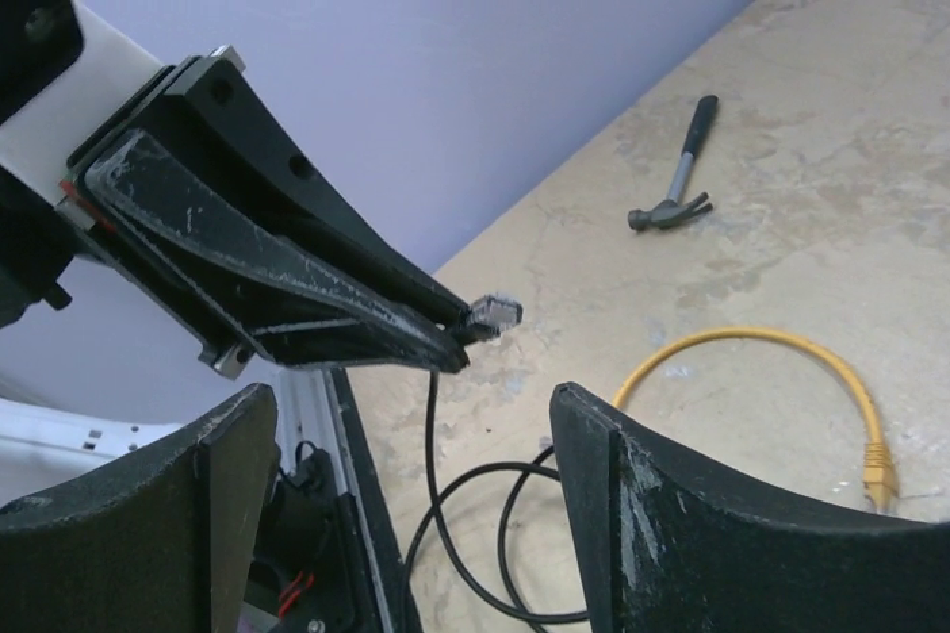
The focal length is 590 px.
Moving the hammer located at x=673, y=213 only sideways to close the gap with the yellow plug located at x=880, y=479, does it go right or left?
right

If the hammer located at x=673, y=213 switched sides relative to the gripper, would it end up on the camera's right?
no

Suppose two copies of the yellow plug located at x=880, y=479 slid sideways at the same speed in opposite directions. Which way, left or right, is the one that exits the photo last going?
left

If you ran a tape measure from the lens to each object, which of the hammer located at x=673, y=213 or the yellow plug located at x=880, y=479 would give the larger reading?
the hammer

